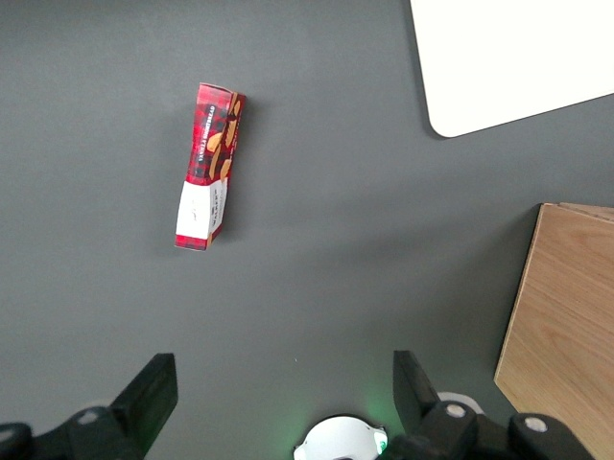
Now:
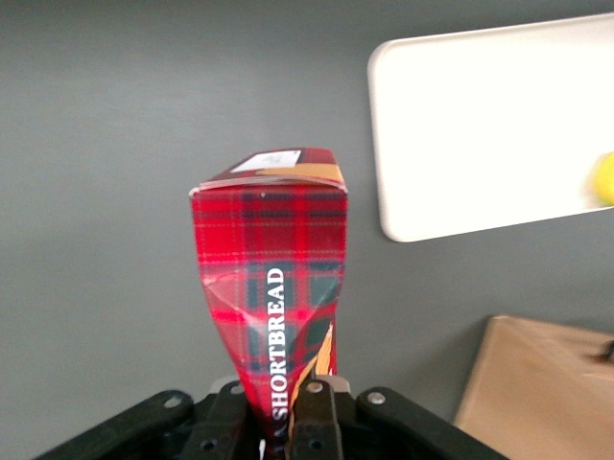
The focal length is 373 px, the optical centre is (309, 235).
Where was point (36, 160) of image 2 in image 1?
[118, 92]
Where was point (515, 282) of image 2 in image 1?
[560, 169]
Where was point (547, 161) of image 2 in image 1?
[589, 40]
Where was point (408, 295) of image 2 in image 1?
[456, 190]
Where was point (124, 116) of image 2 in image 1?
[187, 42]
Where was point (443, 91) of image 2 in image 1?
out of view
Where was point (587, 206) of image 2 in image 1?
out of view
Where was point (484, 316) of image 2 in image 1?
[530, 207]
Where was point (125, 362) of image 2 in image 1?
[206, 271]
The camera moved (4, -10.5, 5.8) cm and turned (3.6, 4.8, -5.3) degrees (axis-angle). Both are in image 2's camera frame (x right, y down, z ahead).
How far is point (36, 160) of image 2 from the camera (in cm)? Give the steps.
Match in image 1: (118, 92)
Lens distortion: small
Corrected for the turn = (118, 92) rotated by (-3.6, -4.8, 5.3) degrees = (96, 94)
Disparity in y = 94 - 160 = -66 px
Pixels from centre = 94 - 235 = -141 px
Depth = (focal length * move down - pixels from centre * move ahead) / disparity = (373 * (-10.5) - (-141) * 5.8) / (-66) = (-3916.5 - (-817.8)) / (-66) = -3098.7 / (-66) = 46.9 cm
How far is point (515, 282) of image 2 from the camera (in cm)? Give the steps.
Match in image 1: (560, 169)
Lens distortion: small
Corrected for the turn = (560, 169) rotated by (-3.6, -4.8, 5.3) degrees = (519, 216)
Disparity in y = 216 - 282 = -66 px
Pixels from centre = 216 - 235 = -19 px
Depth = (focal length * move down - pixels from centre * move ahead) / disparity = (373 * (-10.5) - (-19) * 5.8) / (-66) = (-3916.5 - (-110.2)) / (-66) = -3806.3 / (-66) = 57.7 cm
